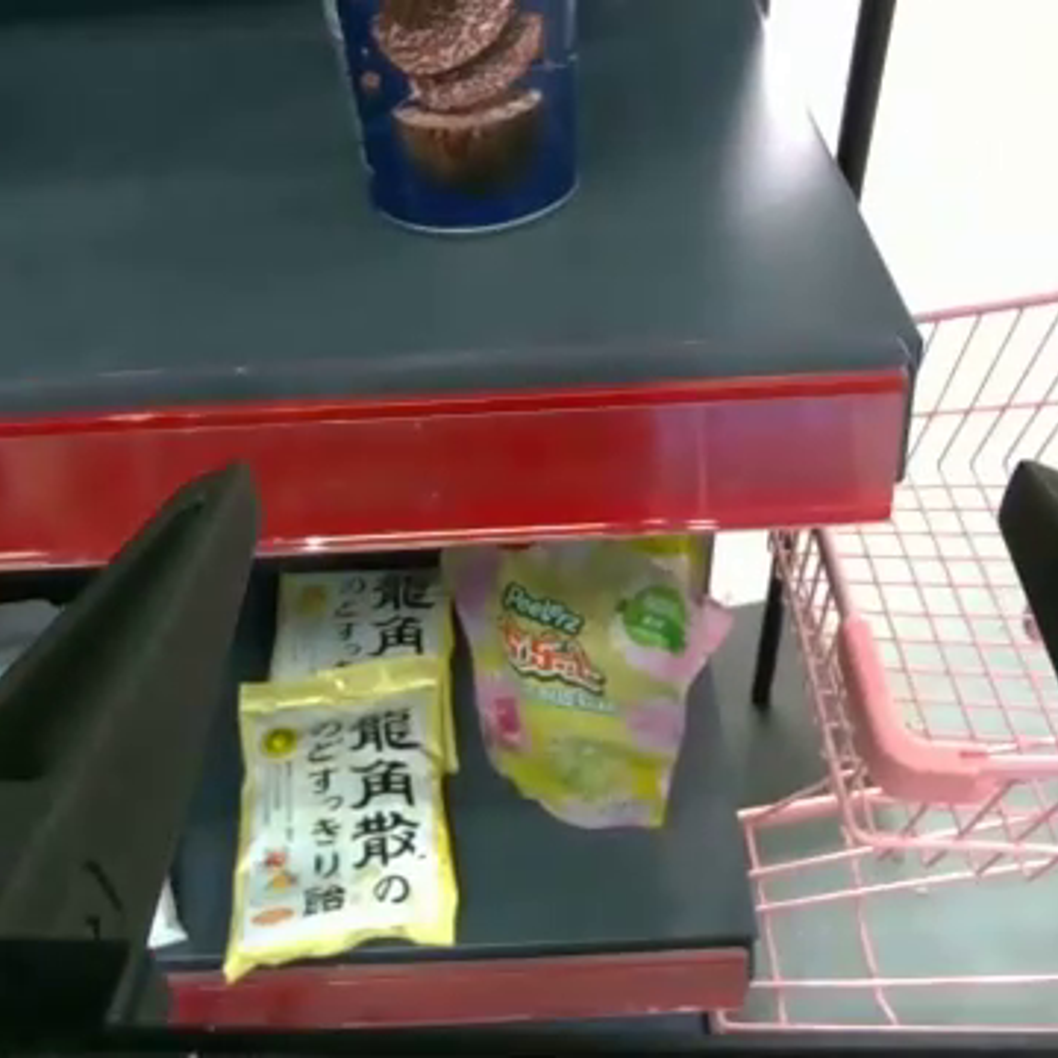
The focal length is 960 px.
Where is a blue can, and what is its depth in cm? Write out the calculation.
Pixel: (459, 63)
Opposite edges: (360, 116), (574, 116)
Span in the image = 574 − 360 = 214 px
Physical span ≈ 5.9 cm
Distance from the camera = focal length × physical span ÷ span in the image = 960 × 5.9 ÷ 214 = 26.5 cm
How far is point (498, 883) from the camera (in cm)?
55.8
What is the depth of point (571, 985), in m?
0.55
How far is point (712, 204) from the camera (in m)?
0.28
